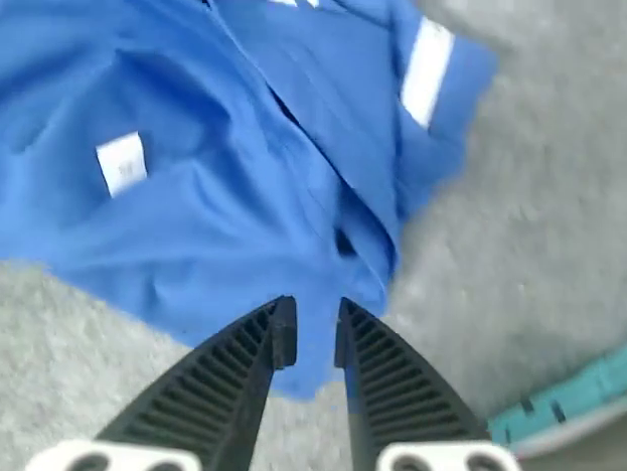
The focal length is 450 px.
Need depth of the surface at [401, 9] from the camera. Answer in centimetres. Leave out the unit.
16.7

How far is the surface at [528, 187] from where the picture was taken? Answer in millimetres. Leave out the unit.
192

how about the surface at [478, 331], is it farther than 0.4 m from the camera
nope

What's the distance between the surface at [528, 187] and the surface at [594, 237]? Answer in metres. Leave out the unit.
0.038

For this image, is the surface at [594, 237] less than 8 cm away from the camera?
nope

